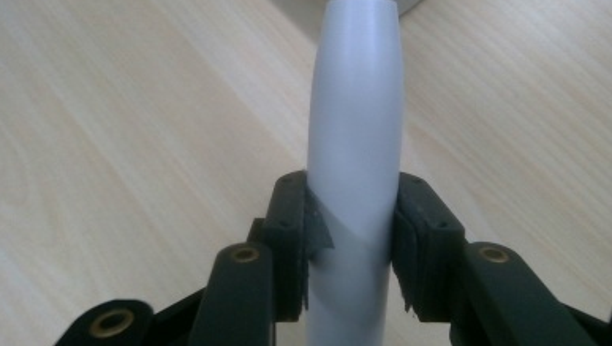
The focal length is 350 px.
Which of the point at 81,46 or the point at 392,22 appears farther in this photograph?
the point at 81,46

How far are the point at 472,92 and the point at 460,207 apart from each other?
7.3 cm

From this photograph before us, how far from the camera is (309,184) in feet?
0.30

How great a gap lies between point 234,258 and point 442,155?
0.17 metres

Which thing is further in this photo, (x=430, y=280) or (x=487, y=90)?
(x=487, y=90)

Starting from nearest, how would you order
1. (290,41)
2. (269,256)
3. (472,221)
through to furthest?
1. (269,256)
2. (472,221)
3. (290,41)

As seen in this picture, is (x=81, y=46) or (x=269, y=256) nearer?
(x=269, y=256)

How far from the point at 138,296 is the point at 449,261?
17.0 cm

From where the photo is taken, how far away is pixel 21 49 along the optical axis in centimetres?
21.9

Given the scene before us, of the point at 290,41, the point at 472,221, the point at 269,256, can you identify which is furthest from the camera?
the point at 290,41

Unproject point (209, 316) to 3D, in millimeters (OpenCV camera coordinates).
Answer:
(-15, 22, 53)

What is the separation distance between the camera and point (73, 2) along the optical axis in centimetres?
22.7

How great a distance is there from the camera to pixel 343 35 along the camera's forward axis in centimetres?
8.2

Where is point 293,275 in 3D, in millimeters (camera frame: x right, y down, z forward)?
(-3, 22, 72)

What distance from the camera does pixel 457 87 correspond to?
0.690 ft

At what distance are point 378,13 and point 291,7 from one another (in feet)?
0.53

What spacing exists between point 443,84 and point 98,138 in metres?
0.21

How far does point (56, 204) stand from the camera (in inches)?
7.71

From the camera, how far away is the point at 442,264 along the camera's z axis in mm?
72

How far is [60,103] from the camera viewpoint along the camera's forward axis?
211 mm

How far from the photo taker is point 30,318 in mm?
181

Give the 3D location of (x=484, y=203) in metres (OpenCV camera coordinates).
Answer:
(0.102, 0.017, 0.193)

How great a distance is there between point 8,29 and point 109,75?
2.94 inches
